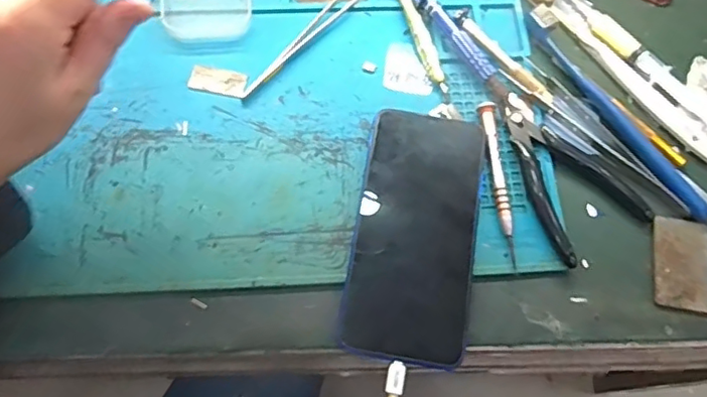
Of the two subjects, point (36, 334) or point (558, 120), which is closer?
point (36, 334)

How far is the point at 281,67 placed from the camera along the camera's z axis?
0.421m

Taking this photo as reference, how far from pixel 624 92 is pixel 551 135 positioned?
0.073 meters

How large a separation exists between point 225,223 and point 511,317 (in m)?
0.189

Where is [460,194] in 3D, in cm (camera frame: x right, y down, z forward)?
(6.9, -0.2, 37.9)

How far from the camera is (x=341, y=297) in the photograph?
36.0cm

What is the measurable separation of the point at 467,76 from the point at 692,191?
16.8cm

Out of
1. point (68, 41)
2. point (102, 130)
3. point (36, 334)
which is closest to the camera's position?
point (68, 41)

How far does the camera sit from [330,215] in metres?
0.383

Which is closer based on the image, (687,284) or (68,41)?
(68,41)

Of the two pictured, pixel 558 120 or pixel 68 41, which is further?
pixel 558 120

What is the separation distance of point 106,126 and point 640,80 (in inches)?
14.79

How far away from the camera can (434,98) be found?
41.7 cm

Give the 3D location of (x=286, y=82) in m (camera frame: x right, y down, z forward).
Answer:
(-0.047, -0.082, 0.418)

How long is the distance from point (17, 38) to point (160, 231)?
0.148 meters

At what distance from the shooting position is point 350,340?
34.4 cm

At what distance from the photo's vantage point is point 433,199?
377mm

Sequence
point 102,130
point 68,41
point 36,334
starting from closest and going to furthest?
1. point 68,41
2. point 36,334
3. point 102,130

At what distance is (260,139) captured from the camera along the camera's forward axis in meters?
0.401

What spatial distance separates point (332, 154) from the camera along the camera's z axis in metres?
0.400

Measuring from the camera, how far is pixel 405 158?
15.16 inches

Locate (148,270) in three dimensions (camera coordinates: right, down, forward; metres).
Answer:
(-0.127, 0.045, 0.366)

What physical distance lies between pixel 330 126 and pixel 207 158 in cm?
8.6
